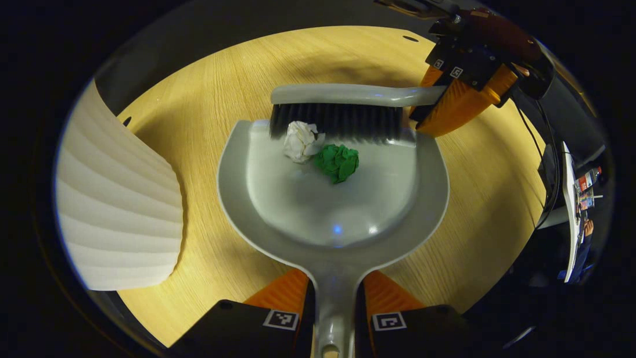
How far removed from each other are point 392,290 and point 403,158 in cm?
13.4

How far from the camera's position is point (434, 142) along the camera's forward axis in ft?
0.486

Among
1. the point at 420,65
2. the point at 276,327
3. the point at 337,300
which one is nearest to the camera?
the point at 276,327

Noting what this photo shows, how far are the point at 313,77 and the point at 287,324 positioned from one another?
0.954ft

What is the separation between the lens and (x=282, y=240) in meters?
0.140

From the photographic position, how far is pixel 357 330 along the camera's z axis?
58 millimetres

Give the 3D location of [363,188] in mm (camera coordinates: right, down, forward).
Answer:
(40, 9, 161)

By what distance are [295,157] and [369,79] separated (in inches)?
7.32

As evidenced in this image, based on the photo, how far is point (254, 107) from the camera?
20.3 cm

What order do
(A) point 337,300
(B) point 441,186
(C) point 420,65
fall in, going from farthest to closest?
(C) point 420,65 > (B) point 441,186 > (A) point 337,300

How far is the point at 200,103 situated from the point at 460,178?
0.368 m

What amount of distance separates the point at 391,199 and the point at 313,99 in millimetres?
119

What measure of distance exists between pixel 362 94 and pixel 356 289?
16.1cm

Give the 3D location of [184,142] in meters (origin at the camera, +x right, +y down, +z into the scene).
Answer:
(-0.170, -0.055, 0.188)

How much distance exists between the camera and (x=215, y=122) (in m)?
0.196

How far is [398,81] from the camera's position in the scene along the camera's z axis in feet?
0.769

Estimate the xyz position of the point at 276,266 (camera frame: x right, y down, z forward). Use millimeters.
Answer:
(-37, 83, 139)

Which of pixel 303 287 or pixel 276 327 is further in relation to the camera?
pixel 303 287

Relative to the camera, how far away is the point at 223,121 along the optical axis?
0.196 m

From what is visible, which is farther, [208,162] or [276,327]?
[208,162]

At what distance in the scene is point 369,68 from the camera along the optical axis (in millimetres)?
246

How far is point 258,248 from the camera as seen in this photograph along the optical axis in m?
0.115

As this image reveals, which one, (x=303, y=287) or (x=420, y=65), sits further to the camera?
(x=420, y=65)
